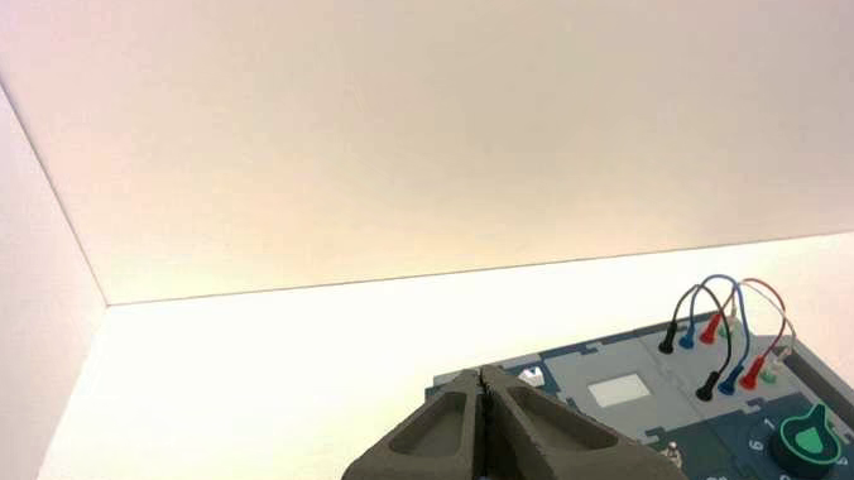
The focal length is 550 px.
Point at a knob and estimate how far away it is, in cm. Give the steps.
Location: (807, 446)
Edges: (776, 461), (834, 433)
Size in the image = sqrt((834 - 776)^2 + (461 - 433)^2) = 64 px
Physical size ≈ 4.8 cm
Distance = focal length * physical size / size in the image = 550 * 4.8 / 64 = 41.2 cm
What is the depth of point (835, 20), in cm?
58.0
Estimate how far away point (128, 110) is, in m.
0.511
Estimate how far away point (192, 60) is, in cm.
49.2
